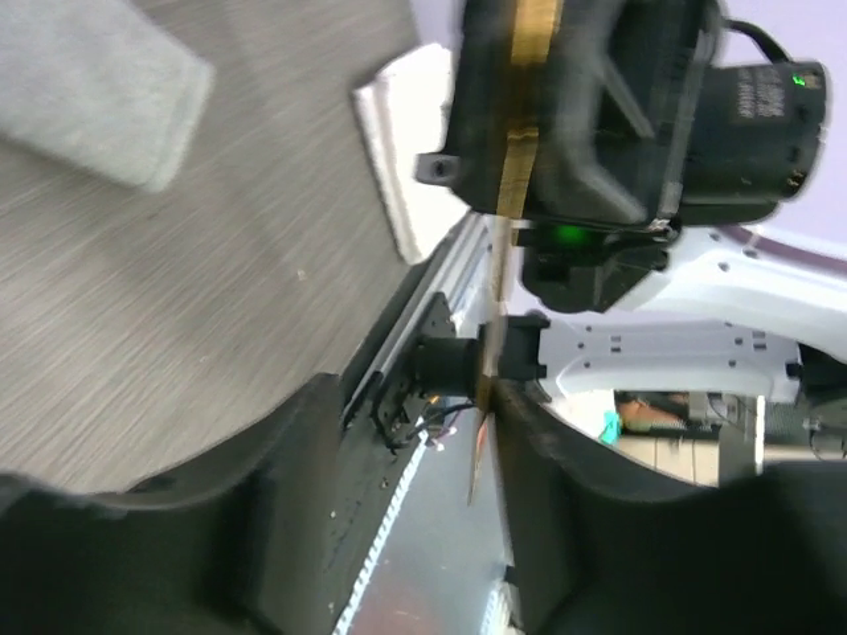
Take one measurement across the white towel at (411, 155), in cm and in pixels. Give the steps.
True span ≈ 20.1 cm
Opposite edges: (401, 58), (422, 259)
Span in pixels = √((422 - 401)² + (259 - 58)²) = 202 px
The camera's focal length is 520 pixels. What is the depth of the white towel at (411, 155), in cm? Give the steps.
Distance = focal length × true span / span in pixels = 520 × 20.1 / 202 = 51.7 cm
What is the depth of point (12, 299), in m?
0.222
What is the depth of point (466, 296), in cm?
71.8
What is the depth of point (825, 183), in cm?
59.6
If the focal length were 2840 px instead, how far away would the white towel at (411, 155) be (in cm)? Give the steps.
Distance = focal length × true span / span in pixels = 2840 × 20.1 / 202 = 282.6 cm
